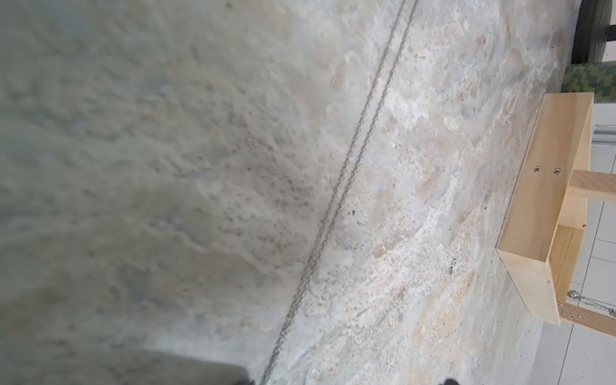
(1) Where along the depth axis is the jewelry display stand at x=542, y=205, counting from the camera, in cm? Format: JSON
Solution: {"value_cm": 24.7}
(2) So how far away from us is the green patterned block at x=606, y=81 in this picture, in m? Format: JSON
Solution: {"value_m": 0.299}
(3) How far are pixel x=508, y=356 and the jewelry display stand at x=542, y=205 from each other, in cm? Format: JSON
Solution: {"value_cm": 23.0}
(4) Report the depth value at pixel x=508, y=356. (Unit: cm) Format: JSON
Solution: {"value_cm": 37.1}
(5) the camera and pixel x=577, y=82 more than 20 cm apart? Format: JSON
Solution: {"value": true}
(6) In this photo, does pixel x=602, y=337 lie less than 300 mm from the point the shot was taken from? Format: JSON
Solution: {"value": false}
